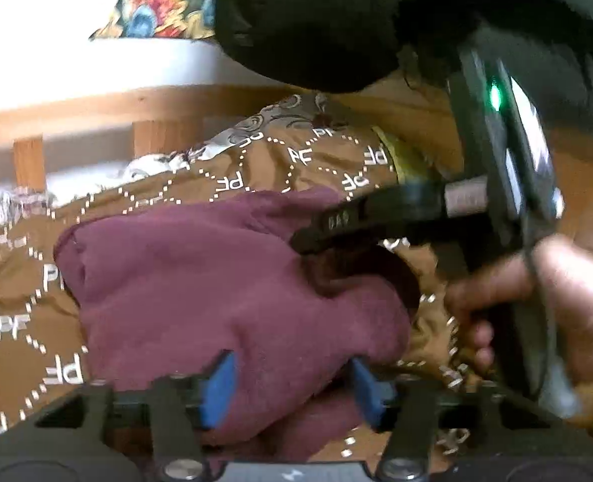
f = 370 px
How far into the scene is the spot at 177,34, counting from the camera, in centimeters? 53.3cm
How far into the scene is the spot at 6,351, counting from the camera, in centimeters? 22.0cm
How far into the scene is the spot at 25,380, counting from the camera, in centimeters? 20.7cm
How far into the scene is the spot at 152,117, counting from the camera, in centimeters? 50.6cm
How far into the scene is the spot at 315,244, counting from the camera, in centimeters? 22.6cm
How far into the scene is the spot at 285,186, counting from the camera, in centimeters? 41.1cm
